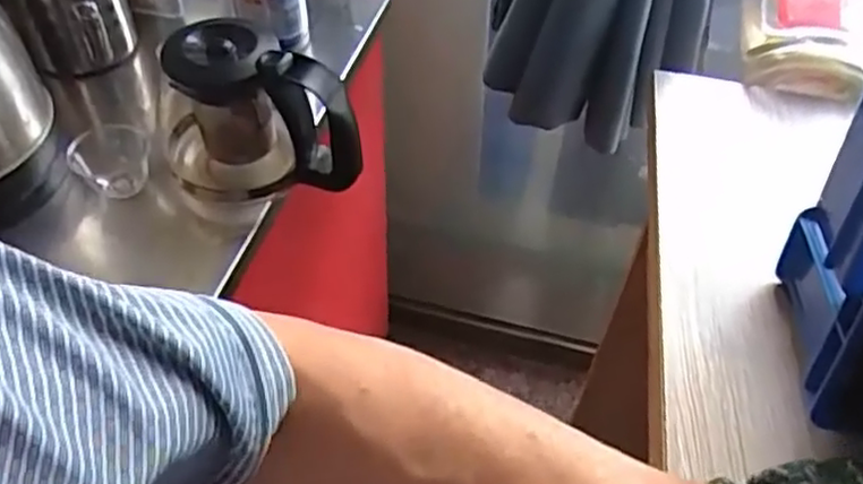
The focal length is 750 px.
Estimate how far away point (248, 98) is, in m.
0.51
